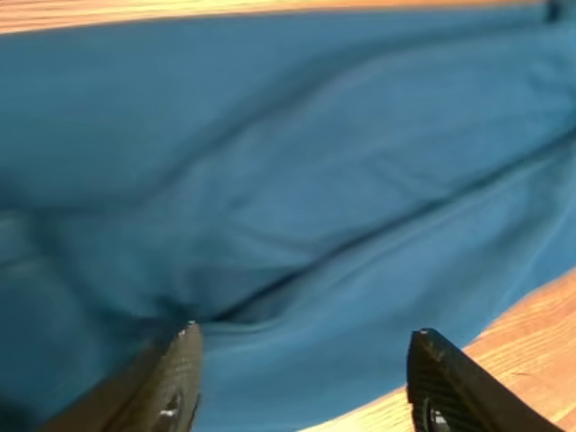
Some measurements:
the plain mid-blue garment seen at (313, 180) horizontal offset from tool tip = right 0.4 centimeters
the plain mid-blue garment seen at (313, 180) offset from the gripper tips along pointing direction = 19.2 centimeters
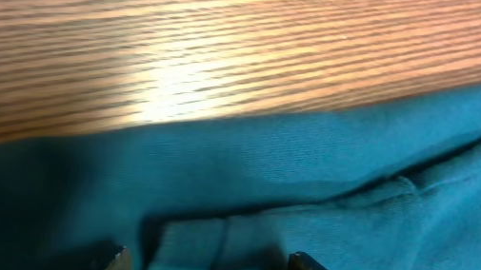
the fabric seen at (372, 186) horizontal offset from tool tip = right 7.9 centimeters
the fabric seen at (372, 186) offset from the gripper tips along pointing direction = 5.7 centimeters
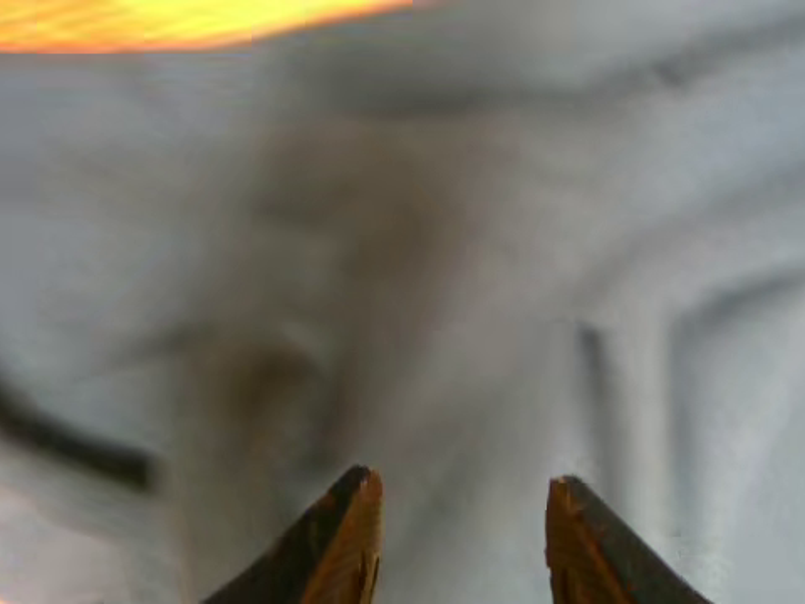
the garment seen at (393, 193) horizontal offset from tool tip = left 2.4 centimeters
the garment seen at (393, 193) offset from the gripper tips along pointing direction = 10.5 centimeters
